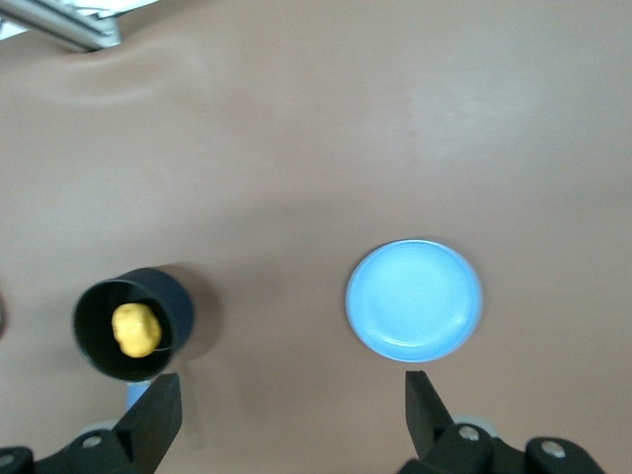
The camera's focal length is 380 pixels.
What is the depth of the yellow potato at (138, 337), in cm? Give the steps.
Actual span ≈ 9.3 cm
Edge pixels: (128, 303), (145, 356)
Span in pixels = √((145 − 128)² + (356 − 303)²) = 56 px
Distance from the camera = focal length × actual span / span in pixels = 380 × 9.3 / 56 = 63.1 cm
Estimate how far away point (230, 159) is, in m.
0.604
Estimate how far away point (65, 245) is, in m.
0.670
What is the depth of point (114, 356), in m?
0.623
